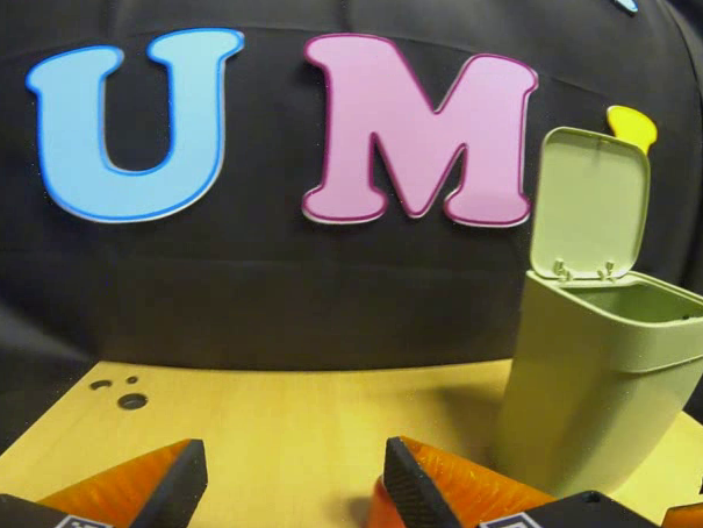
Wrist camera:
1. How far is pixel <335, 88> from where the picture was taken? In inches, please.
17.8 inches
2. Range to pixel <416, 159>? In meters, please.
0.500 meters
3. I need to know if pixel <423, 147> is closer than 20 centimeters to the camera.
nope
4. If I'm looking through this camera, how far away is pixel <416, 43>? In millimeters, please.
443 millimeters
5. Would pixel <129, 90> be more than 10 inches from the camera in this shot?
yep
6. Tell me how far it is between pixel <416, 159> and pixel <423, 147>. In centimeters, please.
2.4 centimeters
